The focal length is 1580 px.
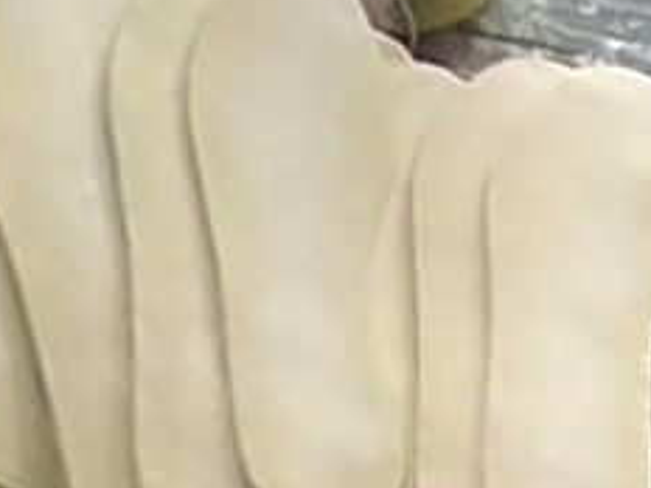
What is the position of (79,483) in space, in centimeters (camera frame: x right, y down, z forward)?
(-8.5, 8.3, 56.3)

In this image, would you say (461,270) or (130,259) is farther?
(461,270)

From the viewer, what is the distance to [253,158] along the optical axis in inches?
25.25

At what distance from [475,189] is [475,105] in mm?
54

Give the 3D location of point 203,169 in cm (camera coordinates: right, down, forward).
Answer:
(-4.8, -2.9, 62.9)

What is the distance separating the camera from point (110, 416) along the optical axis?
0.57 metres

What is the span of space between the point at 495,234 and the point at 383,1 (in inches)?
5.06

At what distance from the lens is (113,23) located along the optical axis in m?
0.65

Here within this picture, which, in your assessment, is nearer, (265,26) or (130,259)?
(130,259)

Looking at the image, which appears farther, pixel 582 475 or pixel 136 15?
pixel 136 15

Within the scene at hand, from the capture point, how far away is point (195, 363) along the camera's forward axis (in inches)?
23.19

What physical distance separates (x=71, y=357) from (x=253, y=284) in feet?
0.25

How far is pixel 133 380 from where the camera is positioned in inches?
22.88

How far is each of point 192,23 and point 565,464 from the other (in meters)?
0.23

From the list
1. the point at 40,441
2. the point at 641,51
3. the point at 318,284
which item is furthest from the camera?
the point at 641,51

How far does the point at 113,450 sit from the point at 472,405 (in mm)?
143

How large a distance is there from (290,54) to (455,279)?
118 mm

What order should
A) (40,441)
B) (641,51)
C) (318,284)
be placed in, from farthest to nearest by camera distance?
(641,51), (318,284), (40,441)

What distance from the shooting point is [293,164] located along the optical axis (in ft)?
2.13

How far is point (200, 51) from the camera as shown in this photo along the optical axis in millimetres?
647

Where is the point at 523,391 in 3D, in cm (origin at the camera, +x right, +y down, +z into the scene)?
(7.8, 5.8, 62.1)

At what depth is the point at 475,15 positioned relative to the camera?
781 millimetres

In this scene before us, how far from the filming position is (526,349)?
641 mm
